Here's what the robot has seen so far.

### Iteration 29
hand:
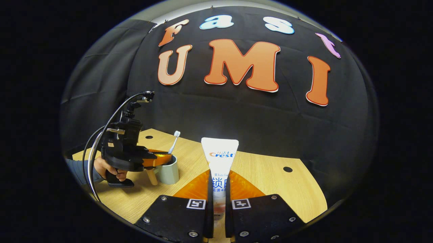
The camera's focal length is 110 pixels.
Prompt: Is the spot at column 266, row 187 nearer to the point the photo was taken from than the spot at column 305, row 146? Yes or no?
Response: yes

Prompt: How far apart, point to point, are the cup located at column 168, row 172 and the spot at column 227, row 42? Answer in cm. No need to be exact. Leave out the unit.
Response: 71


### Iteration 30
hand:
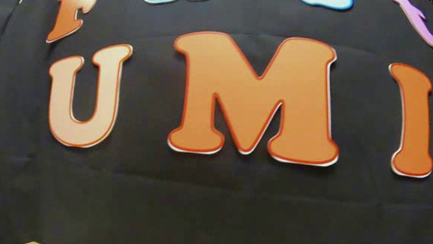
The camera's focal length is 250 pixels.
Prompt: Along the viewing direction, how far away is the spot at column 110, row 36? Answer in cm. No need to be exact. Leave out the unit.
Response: 64

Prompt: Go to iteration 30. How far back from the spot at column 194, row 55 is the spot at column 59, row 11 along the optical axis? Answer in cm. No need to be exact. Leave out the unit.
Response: 19

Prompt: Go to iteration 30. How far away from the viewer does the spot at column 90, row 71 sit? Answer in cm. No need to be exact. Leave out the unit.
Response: 63

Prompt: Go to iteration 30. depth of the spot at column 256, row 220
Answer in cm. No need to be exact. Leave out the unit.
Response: 47

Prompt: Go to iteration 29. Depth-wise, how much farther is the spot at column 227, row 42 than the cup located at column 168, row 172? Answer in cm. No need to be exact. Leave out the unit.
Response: 15

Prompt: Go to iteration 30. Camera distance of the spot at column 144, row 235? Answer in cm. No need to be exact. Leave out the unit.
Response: 51

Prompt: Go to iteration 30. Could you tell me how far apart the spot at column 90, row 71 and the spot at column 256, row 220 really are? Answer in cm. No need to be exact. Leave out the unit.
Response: 63

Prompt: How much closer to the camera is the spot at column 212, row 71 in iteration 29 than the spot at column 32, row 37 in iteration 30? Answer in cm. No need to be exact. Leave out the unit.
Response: 20

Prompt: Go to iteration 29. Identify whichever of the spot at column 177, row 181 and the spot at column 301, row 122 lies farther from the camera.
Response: spot at column 301, row 122

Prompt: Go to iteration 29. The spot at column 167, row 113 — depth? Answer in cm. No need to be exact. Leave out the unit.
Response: 71

